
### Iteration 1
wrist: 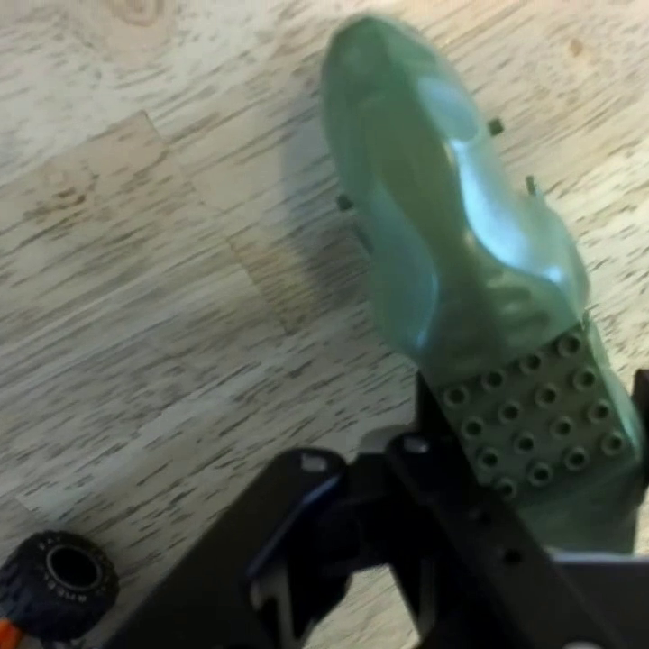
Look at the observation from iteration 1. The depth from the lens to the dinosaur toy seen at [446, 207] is 12.1 cm.

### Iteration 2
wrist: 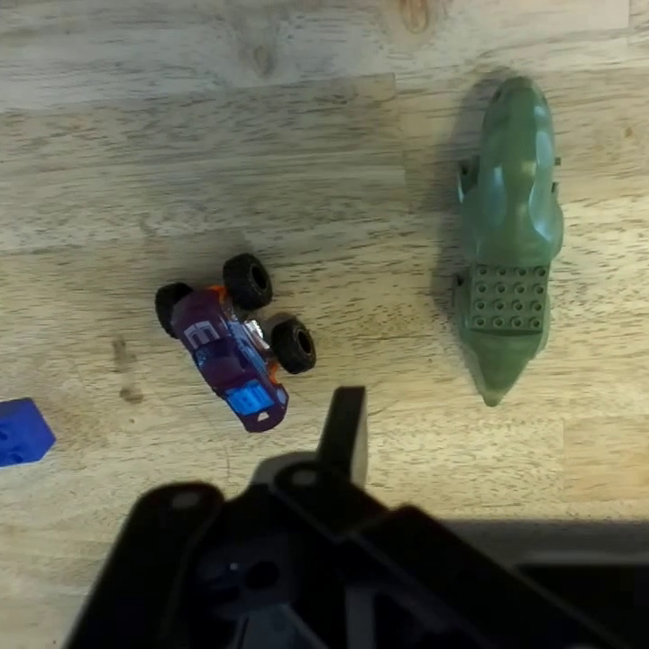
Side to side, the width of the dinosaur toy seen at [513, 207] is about 4.0 cm.
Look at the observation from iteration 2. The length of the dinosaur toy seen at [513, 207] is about 14.2 cm.
